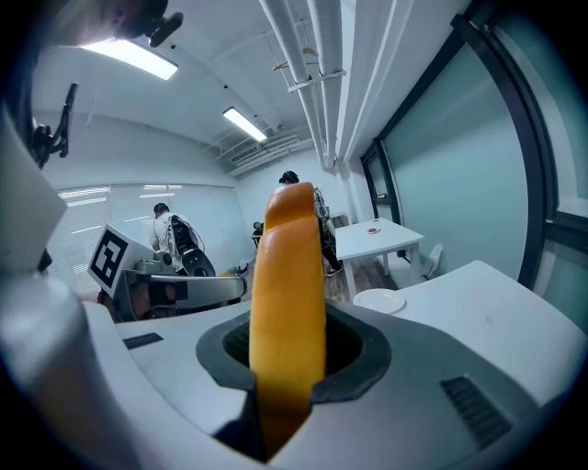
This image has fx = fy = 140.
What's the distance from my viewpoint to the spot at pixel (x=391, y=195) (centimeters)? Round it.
156 centimeters.
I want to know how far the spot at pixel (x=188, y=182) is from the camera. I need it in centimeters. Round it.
254 centimeters.
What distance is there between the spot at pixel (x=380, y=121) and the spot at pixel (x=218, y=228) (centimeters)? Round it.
371 centimeters.
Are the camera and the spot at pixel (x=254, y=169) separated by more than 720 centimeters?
No.
